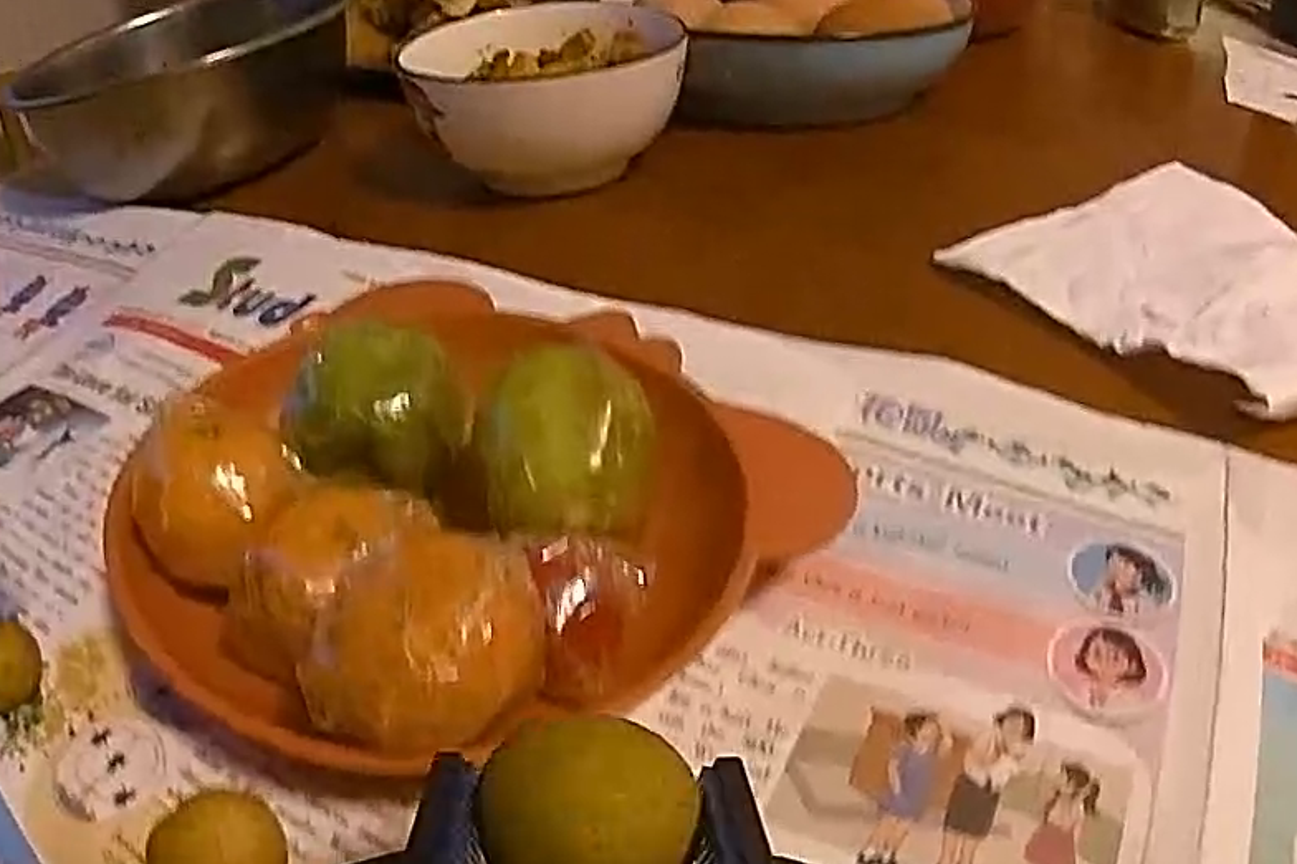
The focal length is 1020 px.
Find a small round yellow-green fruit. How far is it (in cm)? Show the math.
Pixel: (583, 803)
Edge pixels: (478, 821), (695, 821)
Apparent size = 695 - 478 = 217 px
Real size: about 2.5 cm
Distance = focal length * real size / apparent size = 1020 * 2.5 / 217 = 11.8 cm
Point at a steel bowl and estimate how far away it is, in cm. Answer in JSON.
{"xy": [187, 100], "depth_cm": 37.2}
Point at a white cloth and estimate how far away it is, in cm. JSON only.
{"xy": [1180, 265], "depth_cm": 31.4}
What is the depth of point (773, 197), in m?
0.368
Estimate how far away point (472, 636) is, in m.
0.159
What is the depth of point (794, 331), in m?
0.298
